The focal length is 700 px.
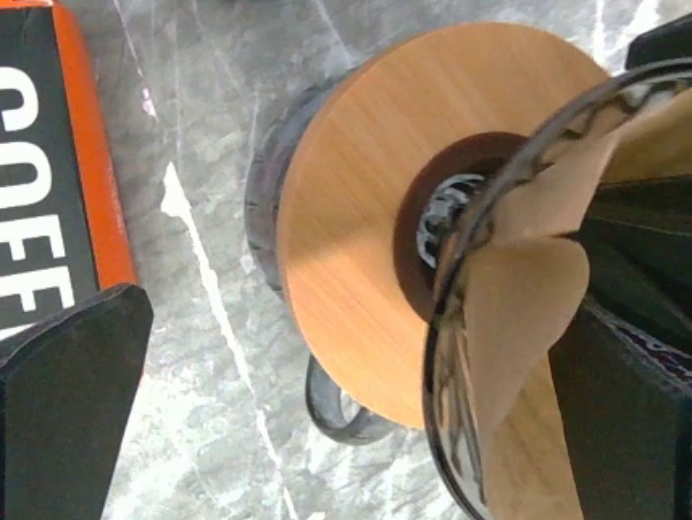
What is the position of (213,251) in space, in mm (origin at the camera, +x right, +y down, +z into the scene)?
(-53, -4, 285)

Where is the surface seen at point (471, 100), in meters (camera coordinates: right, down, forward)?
(0.034, -0.043, 0.187)

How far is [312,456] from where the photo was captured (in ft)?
1.06

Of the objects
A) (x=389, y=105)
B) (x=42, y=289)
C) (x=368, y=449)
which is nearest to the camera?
(x=389, y=105)

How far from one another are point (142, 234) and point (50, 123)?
0.247 feet

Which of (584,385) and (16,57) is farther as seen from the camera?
(16,57)

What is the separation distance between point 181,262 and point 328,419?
0.10 meters

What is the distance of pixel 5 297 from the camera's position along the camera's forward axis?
215mm

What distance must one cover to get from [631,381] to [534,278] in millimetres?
21

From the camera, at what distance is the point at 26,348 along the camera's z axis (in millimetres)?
105

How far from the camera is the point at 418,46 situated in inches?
7.03

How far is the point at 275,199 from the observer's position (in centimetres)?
25.3

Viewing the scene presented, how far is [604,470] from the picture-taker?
0.11 meters

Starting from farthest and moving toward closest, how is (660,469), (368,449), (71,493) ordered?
(368,449) > (71,493) > (660,469)

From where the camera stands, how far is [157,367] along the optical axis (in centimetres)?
29.0

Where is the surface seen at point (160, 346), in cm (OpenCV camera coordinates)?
(-7.5, 3.5, 28.9)

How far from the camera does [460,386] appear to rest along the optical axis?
0.401 feet

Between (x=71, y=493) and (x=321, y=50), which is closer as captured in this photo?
(x=71, y=493)

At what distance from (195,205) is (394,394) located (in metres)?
0.12

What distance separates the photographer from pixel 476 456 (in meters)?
0.12

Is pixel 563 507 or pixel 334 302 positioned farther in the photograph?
pixel 334 302

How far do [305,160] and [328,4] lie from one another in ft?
0.40

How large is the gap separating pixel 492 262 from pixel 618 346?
0.03 m
